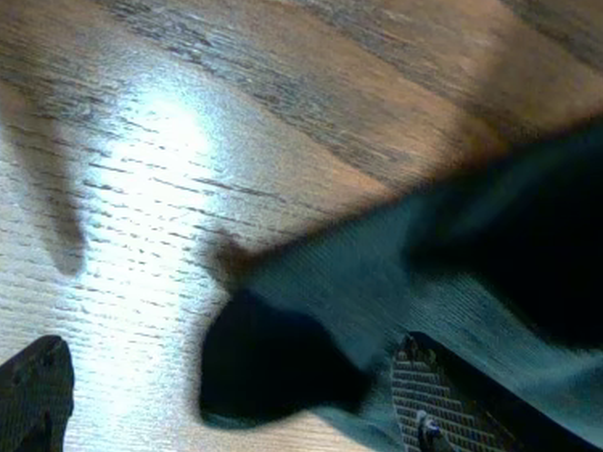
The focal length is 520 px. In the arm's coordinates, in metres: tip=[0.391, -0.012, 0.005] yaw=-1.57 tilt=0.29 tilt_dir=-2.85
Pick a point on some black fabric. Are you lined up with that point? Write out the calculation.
Black fabric: at (557, 261)
Where the gripper would land: (222, 287)
Offset right in the image: about 0.067 m
Offset up in the image: about 0.008 m
Image right, in the arm's axes = (cos(yaw), sin(yaw)) = (cos(-1.57), sin(-1.57)) = (0.001, -1.000)
Image up, in the arm's axes = (-sin(yaw), cos(yaw)) = (1.000, 0.001)
Move = offset right * image right + offset up * image up = 0.067 * (0.001, -1.000) + 0.008 * (1.000, 0.001) = (0.008, -0.067) m
Goal = tip + move = (0.391, -0.012) + (0.008, -0.067) = (0.399, -0.079) m
Distance to move = sqrt(0.008^2 + (-0.067)^2) = 0.067 m
Lined up (within 0.02 m)? 0.067 >= 0.02, so no
